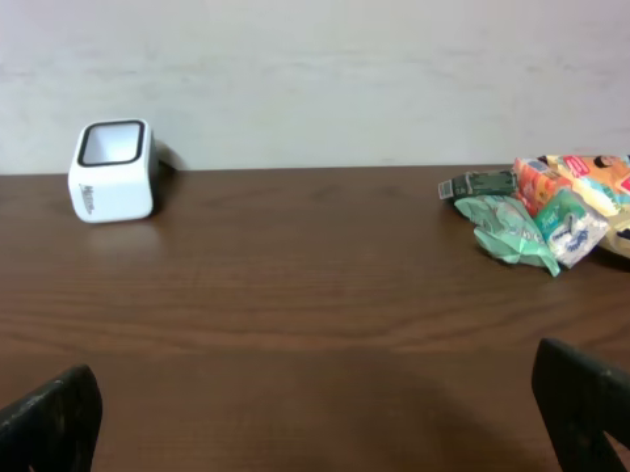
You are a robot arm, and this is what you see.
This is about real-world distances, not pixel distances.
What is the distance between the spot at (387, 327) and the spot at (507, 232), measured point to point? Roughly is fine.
15 cm
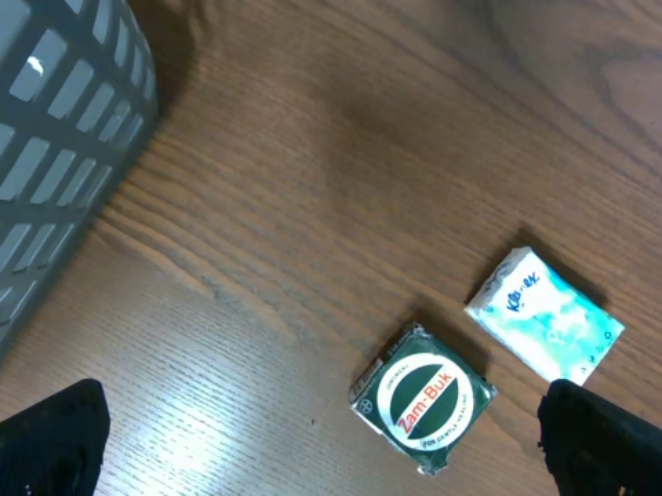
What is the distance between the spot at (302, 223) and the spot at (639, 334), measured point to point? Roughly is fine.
23 cm
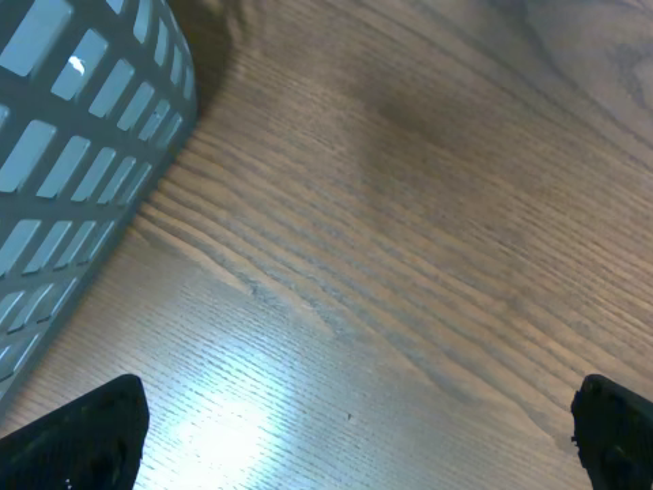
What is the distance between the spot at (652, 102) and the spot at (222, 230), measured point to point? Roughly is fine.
30 cm
